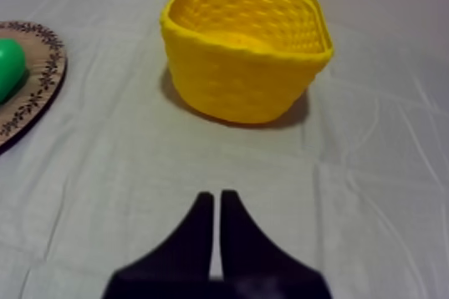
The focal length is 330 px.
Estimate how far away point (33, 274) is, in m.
0.216
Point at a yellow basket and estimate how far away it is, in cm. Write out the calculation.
Location: (235, 73)
Edges: (167, 54), (332, 54)
Apparent span = 332 − 167 = 165 px
Physical span ≈ 16.4 cm
Distance from the camera = focal length × physical span / apparent span = 330 × 16.4 / 165 = 32.8 cm
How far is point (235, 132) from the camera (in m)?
0.359
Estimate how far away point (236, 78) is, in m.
0.307
